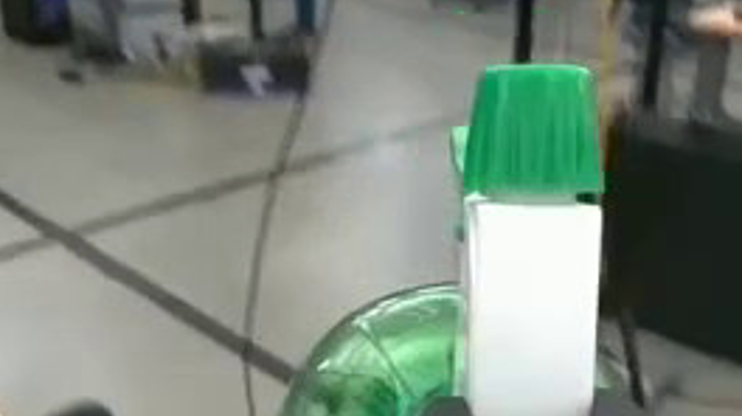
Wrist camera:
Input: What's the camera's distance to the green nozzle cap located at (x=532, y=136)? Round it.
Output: 10 cm
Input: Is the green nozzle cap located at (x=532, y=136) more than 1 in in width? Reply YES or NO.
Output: NO
